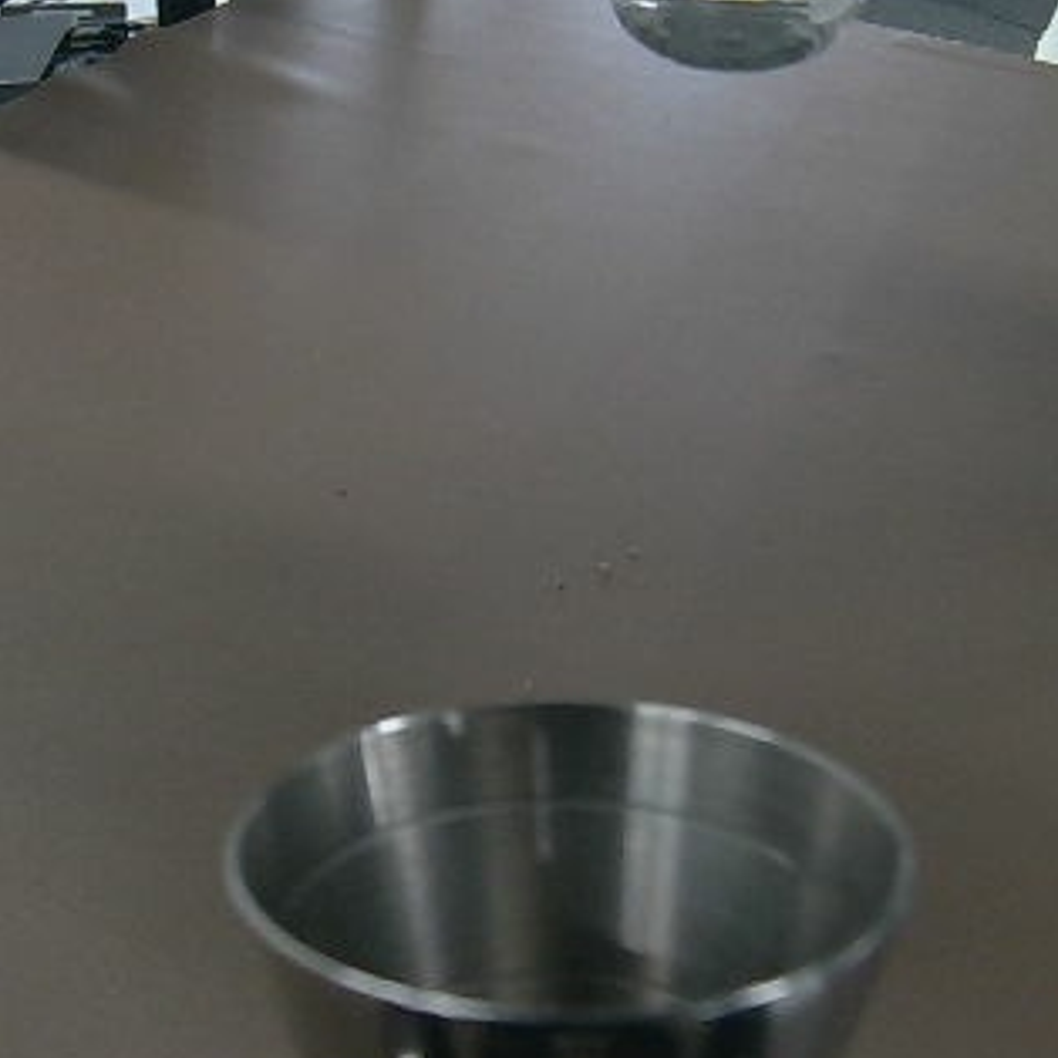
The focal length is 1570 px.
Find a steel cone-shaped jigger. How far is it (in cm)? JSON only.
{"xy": [581, 938], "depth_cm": 12.9}
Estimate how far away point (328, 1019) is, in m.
0.105
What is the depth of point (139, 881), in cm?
43.6
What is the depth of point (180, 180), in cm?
83.0
